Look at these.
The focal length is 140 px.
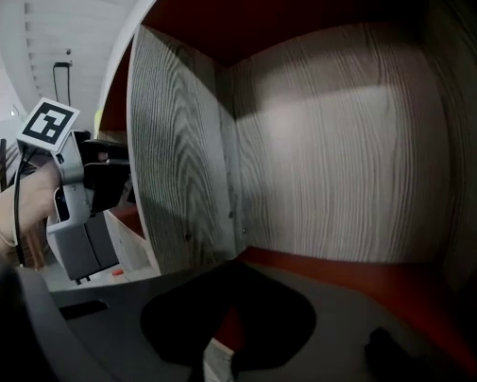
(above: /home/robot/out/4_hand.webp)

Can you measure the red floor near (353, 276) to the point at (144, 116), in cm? 23.5cm
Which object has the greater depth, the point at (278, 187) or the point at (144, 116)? the point at (278, 187)
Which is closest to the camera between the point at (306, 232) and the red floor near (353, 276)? the red floor near (353, 276)
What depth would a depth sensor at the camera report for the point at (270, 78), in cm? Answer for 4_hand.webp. 14.3cm
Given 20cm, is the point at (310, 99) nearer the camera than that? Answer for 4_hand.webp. yes
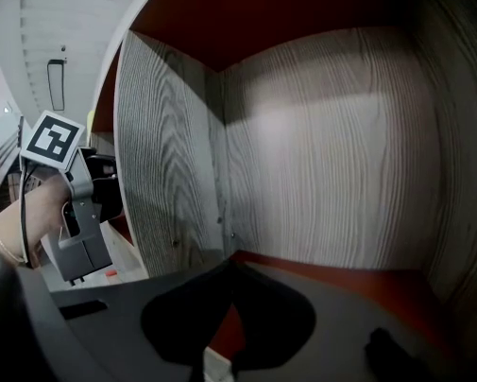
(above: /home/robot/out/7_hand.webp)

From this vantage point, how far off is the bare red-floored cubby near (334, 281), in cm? 12.9cm
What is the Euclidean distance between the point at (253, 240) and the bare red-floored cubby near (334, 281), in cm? 11.2cm
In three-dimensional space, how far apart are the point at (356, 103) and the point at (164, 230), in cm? 21.2cm
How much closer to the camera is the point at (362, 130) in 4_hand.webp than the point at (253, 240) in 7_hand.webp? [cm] 8.4cm
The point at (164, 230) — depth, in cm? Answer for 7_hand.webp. 11.3cm
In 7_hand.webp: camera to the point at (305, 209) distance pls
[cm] 14.7cm
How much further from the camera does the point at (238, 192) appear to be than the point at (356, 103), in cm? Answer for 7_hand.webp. 8.7cm
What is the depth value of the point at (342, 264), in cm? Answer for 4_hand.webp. 12.9cm
